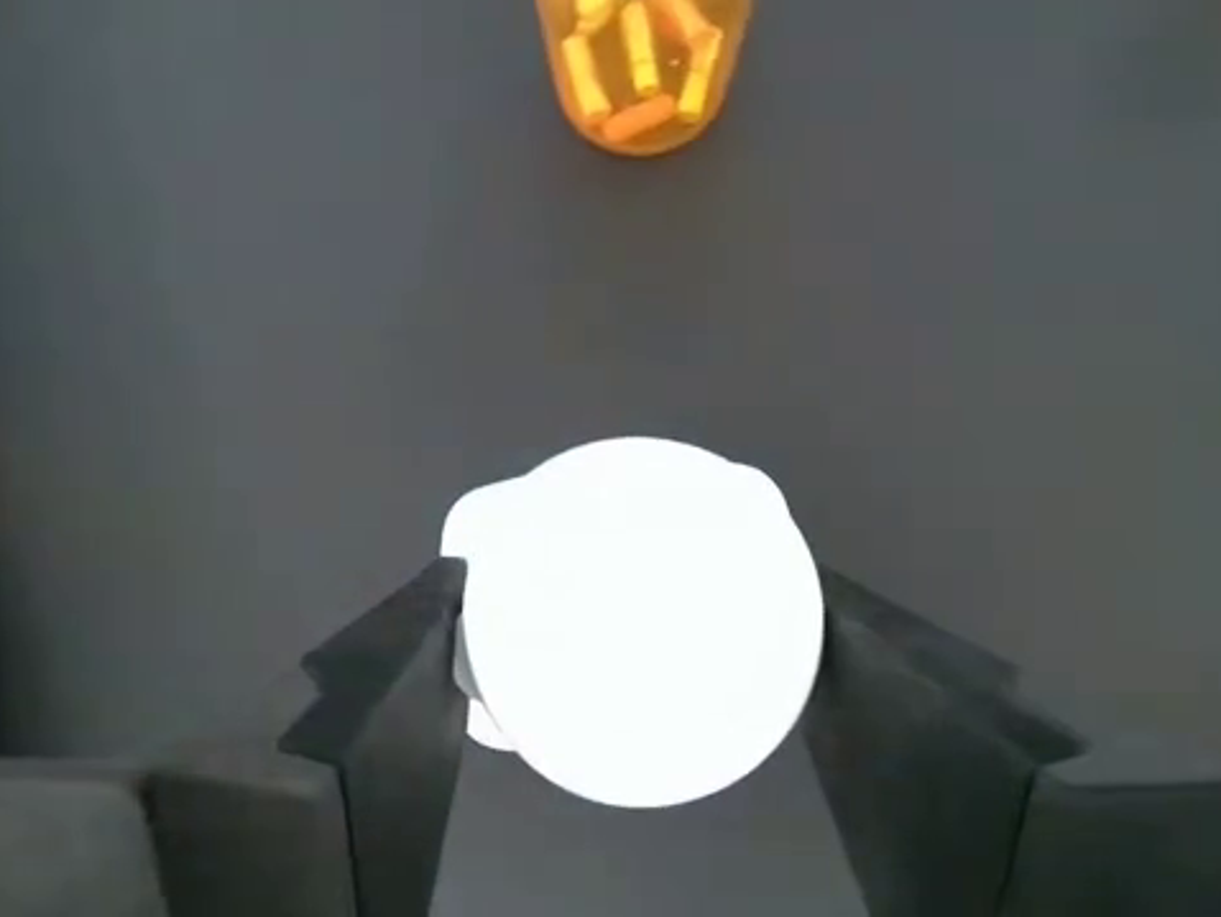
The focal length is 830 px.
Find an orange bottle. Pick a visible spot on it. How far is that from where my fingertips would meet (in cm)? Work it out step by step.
Where the fingertips would meet: at (628, 611), depth ≈ 11.0 cm
Orange bottle: at (642, 49), depth ≈ 15.5 cm
Forward = object depth - fingertip depth = 15.5 - 11.0 = 4.5 cm
Right of the fingertips ≈ 0.7 cm
Down from the fingertips ≈ -9.7 cm
Distance = √(forward² + right² + down²) = √(4.5² + 0.7² + (-9.7)²) = 10.7 cm
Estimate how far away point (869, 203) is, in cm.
17.5
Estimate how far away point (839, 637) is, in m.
0.086
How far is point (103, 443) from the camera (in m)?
0.184
